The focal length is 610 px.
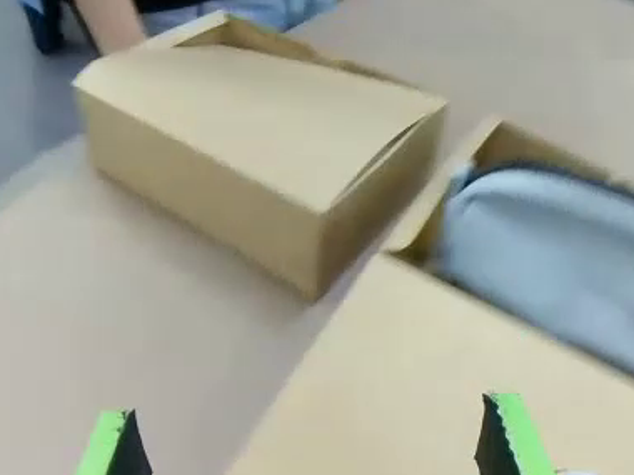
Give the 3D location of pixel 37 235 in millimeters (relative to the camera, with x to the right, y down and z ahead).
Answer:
(-221, -2, 445)

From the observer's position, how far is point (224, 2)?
763mm

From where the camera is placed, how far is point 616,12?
2.848 ft

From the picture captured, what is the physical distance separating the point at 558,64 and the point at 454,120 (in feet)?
0.759

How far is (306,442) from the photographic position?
0.899ft

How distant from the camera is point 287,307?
1.357ft

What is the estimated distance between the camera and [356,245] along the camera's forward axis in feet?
1.435

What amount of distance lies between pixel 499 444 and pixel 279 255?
0.980 ft

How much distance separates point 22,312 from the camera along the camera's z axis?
0.394 meters

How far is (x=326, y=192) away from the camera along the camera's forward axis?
372 millimetres

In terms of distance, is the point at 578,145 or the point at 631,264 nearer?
the point at 631,264

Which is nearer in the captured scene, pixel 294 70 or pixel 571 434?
pixel 571 434

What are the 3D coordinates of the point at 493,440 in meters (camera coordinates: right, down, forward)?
(0.040, 0.046, 0.127)

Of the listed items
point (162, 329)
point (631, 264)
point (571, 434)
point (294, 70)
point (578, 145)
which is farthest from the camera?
point (578, 145)

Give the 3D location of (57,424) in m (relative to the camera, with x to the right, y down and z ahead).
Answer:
(-0.160, 0.115, 0.338)

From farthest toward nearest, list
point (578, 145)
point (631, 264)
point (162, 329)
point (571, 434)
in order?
point (578, 145) → point (162, 329) → point (631, 264) → point (571, 434)

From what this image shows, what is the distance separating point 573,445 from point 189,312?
26.0 centimetres

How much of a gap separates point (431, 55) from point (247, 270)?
0.392 metres

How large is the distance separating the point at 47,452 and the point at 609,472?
314 millimetres

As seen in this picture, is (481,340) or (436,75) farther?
(436,75)

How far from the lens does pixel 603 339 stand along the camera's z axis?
333mm

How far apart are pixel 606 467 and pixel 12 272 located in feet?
1.357

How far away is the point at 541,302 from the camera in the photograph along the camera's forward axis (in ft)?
1.141
